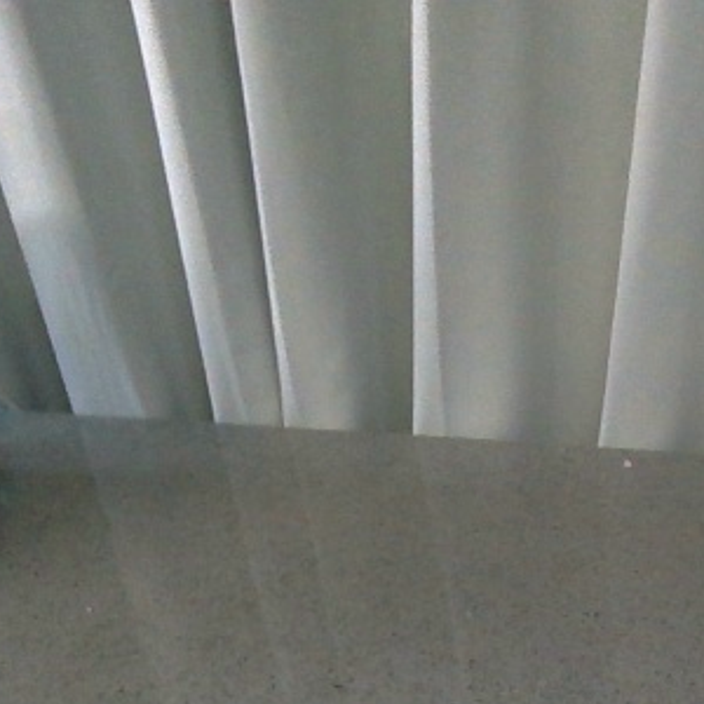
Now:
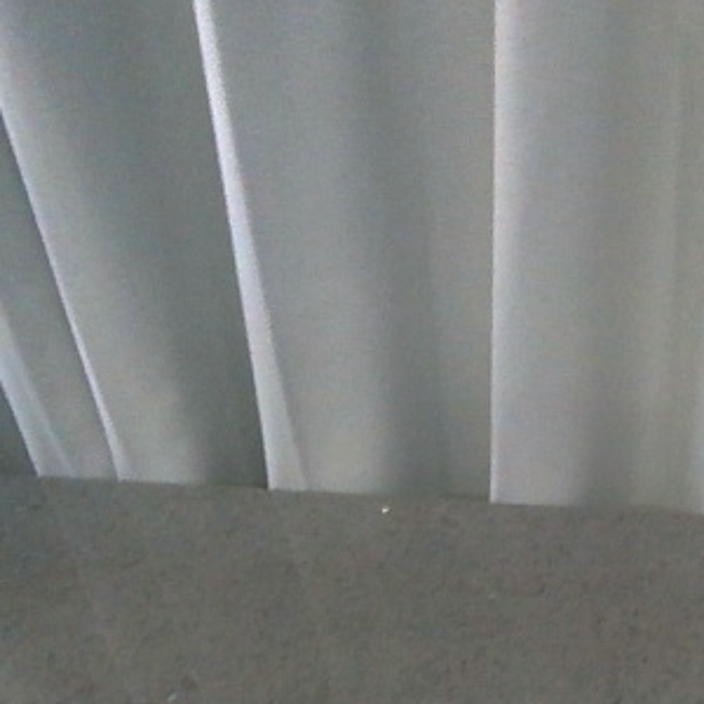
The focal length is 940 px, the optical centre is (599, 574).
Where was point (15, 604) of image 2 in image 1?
[228, 510]
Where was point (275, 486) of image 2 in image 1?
[419, 433]
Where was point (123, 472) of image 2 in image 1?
[290, 420]
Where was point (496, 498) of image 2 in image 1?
[603, 444]
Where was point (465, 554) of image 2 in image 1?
[585, 483]
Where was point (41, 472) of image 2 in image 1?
[218, 420]
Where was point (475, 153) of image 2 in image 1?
[609, 162]
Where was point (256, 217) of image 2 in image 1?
[440, 206]
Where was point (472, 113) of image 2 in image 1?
[611, 131]
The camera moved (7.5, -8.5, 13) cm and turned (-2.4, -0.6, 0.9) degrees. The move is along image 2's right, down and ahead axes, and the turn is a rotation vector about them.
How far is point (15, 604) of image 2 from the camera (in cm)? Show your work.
In image 1: (228, 510)
Lens distortion: small
With the camera's turn undone = (228, 510) rotated by (2.4, 0.6, -0.9) degrees = (237, 476)
Disparity in x = 237 - 15 = 222 px
Pixels from centre = 237 - 599 = -362 px
Depth = (focal length * move right - pixels from centre * move ahead) / disparity = (940 * 7.5 - (-362) * 13) / 222 = (7050 - (-4706)) / 222 = 11756 / 222 = 53.0 cm
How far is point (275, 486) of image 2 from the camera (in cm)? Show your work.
In image 1: (419, 433)
Lens distortion: small
With the camera's turn undone = (419, 433) rotated by (2.4, 0.6, -0.9) degrees = (425, 396)
Disparity in x = 425 - 275 = 150 px
Pixels from centre = 425 - 599 = -174 px
Depth = (focal length * move right - pixels from centre * move ahead) / disparity = (940 * 7.5 - (-174) * 13) / 150 = (7050 - (-2262)) / 150 = 9312 / 150 = 62.1 cm
